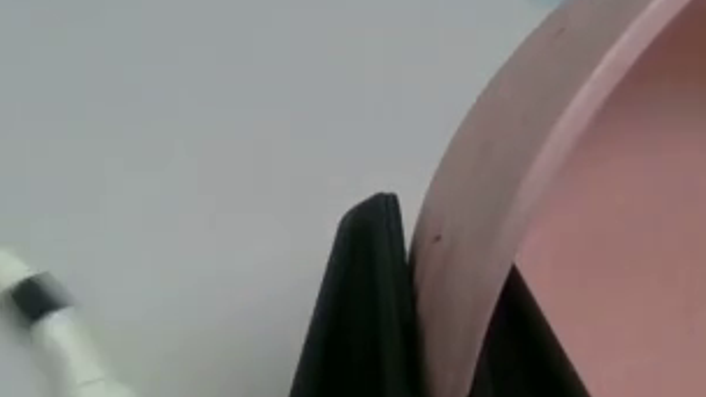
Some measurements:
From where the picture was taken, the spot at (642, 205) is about 15 centimetres away.
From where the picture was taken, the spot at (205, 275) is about 45 centimetres away.
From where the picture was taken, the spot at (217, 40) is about 60 centimetres away.
